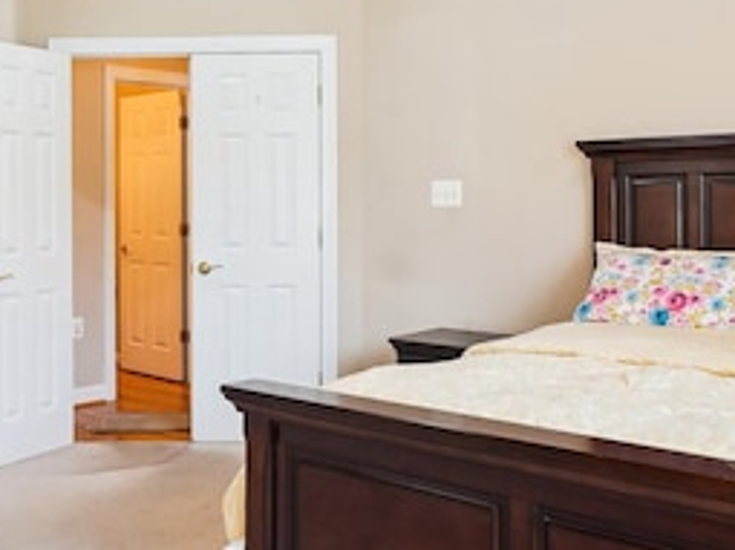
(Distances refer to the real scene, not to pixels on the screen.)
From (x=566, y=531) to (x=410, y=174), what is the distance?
2950mm

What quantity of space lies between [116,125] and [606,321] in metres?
4.09

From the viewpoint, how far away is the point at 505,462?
2.20 metres

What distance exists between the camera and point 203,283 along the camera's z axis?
16.4 feet

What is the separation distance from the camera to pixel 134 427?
5.38 metres

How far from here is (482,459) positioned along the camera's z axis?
7.34 ft

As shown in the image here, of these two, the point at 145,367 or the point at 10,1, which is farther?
the point at 145,367

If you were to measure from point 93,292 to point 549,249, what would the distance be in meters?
2.84

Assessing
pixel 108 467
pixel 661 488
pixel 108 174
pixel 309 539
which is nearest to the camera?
pixel 661 488

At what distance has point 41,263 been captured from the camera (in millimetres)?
4666

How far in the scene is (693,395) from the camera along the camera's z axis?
2616mm

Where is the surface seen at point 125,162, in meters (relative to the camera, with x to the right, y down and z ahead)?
(-1.66, -0.77, 6.76)

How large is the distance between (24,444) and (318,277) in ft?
5.35

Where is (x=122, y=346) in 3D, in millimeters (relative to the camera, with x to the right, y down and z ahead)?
(-1734, 510, 7030)

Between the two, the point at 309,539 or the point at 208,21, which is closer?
the point at 309,539

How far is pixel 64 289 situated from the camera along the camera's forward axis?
4.83 metres

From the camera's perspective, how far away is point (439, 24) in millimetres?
4805

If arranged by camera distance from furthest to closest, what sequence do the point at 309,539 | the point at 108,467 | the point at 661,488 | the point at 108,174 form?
the point at 108,174
the point at 108,467
the point at 309,539
the point at 661,488

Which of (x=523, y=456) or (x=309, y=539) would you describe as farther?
(x=309, y=539)

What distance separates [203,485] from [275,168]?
1.61 m

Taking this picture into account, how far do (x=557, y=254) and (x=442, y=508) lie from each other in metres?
2.40

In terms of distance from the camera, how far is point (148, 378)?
684 cm

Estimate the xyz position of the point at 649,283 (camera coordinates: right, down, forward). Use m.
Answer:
(0.97, 0.02, 3.81)
